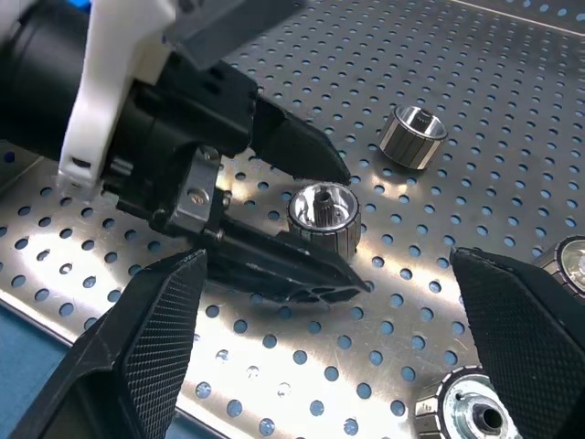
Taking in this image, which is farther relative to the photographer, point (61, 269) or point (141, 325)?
point (61, 269)

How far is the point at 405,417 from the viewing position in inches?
6.17

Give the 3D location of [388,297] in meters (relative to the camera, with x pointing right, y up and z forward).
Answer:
(0.052, -0.041, 0.188)

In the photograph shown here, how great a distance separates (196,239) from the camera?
0.404ft

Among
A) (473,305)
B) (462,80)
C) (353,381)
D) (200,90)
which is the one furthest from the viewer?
(462,80)

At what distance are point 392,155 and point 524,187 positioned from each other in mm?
95

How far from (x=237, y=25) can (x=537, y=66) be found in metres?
0.343

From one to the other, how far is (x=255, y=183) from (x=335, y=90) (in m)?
0.115

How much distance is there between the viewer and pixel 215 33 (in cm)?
9.3

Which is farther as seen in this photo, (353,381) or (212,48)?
(353,381)

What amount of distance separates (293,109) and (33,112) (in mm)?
185

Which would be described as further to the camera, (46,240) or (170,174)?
(46,240)

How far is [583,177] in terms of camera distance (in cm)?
24.8

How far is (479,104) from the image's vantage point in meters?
0.285

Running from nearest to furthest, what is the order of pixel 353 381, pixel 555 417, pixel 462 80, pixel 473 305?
1. pixel 555 417
2. pixel 473 305
3. pixel 353 381
4. pixel 462 80

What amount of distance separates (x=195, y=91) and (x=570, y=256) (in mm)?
203

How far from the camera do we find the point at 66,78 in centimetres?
10.8

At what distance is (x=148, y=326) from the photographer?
67 millimetres

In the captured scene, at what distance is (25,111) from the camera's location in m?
0.109

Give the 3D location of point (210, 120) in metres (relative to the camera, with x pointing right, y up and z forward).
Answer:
(-0.026, 0.033, 0.120)

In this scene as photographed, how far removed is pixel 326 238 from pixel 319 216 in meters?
0.012

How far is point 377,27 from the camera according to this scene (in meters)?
0.343

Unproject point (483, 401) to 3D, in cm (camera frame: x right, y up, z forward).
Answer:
(7.6, -7.1, 13.9)
